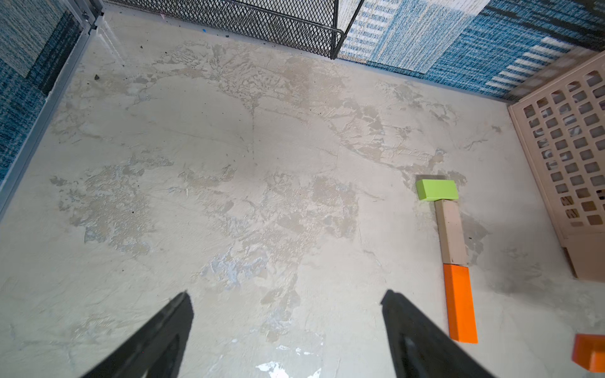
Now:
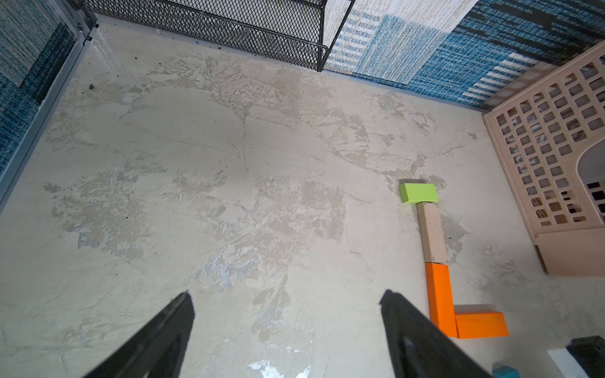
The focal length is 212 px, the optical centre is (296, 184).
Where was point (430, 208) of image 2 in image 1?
[449, 206]
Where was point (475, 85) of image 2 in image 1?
[501, 74]
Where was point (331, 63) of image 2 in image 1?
[344, 51]
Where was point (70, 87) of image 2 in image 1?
[75, 78]
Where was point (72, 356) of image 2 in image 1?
[79, 352]
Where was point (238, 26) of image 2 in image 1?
[247, 10]
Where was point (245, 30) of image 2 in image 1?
[255, 14]
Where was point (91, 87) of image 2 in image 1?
[96, 77]
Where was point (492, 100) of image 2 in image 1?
[518, 89]
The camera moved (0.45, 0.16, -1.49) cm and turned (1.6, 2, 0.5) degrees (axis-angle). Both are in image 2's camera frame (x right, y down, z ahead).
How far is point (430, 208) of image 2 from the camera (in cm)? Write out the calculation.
Match in image 1: (449, 206)
Lens distortion: small
Without the rotation = (449, 206) rotated by (-1.6, -2, -0.5) degrees = (439, 210)
Parallax in x = 439 - 430 = 9 px, too small to triangulate
Depth by eye: about 35.1 cm
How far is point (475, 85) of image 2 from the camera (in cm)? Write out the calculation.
Match in image 1: (501, 74)
Lens distortion: small, but non-square pixels can throw off triangulation
Depth by eye: about 45.2 cm
